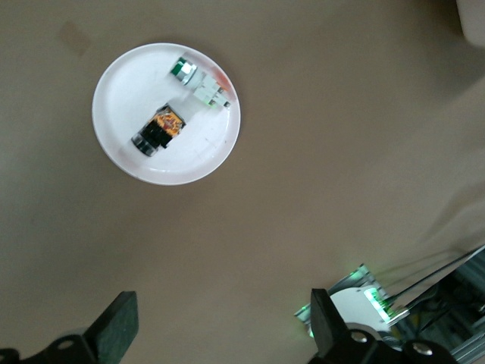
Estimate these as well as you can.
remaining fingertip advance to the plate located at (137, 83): 0.216 m
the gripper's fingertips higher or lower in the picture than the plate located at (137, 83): lower
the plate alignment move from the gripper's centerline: left: 0.124 m; up: 0.171 m
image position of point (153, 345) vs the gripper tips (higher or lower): lower
